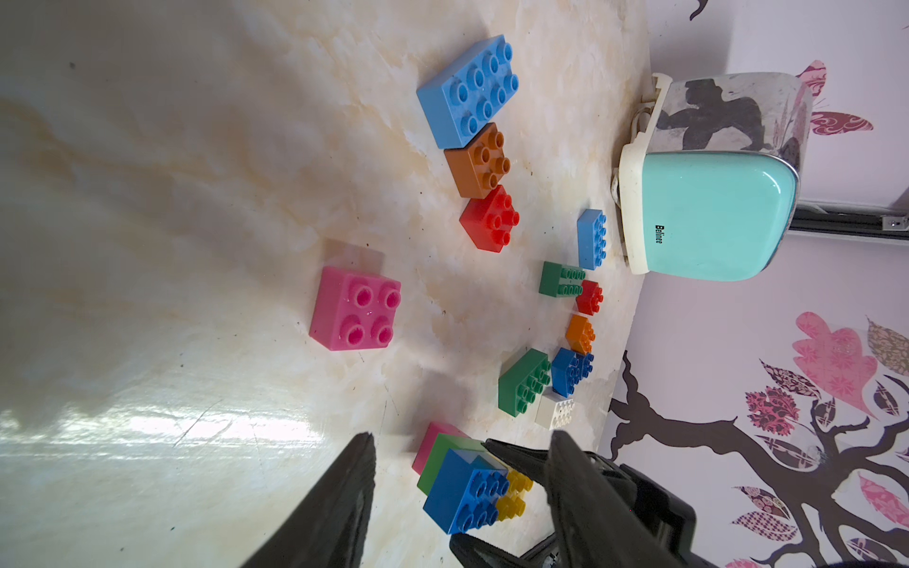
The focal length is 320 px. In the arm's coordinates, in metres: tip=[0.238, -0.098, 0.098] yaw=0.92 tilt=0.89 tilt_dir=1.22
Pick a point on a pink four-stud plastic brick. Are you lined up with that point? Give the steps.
Pink four-stud plastic brick: pixel (353, 310)
Spot straight below the gripper: (318, 359)
Offset right in the picture ≈ 0.008 m
Offset up in the picture ≈ 0.025 m
Picture right, in the arm's axes = (cos(yaw), sin(yaw)) = (cos(0.92), sin(0.92)) = (0.606, 0.796)
Picture up, in the arm's axes = (-sin(yaw), cos(yaw)) = (-0.796, 0.606)
Move = offset right × picture right + offset up × picture up = 0.008 × (0.606, 0.796) + 0.025 × (-0.796, 0.606) = (-0.015, 0.022) m
Goal = tip + move = (0.238, -0.098) + (-0.015, 0.022) = (0.223, -0.076) m
Distance to move = √((-0.015)² + 0.022²) = 0.027 m
Lined up (within 0.02 m)? 0.027 ≥ 0.02, so no
